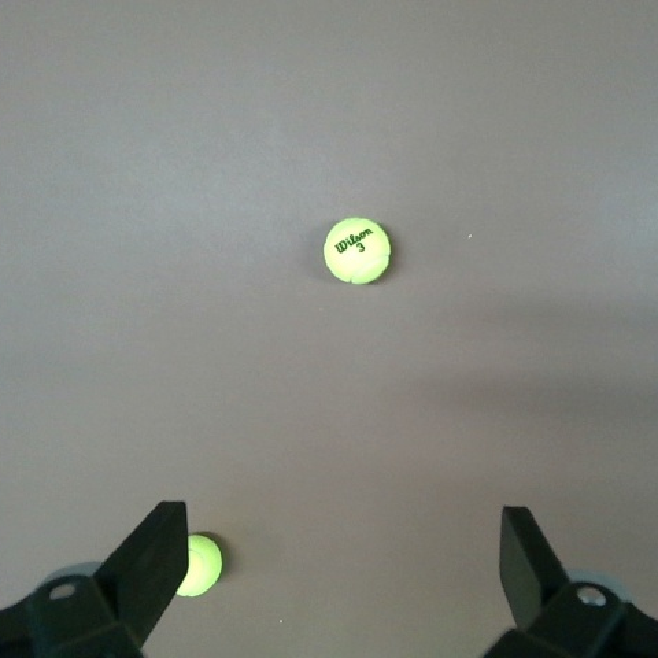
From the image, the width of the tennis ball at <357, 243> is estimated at 67 millimetres.
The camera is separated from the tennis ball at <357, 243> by 528 millimetres.
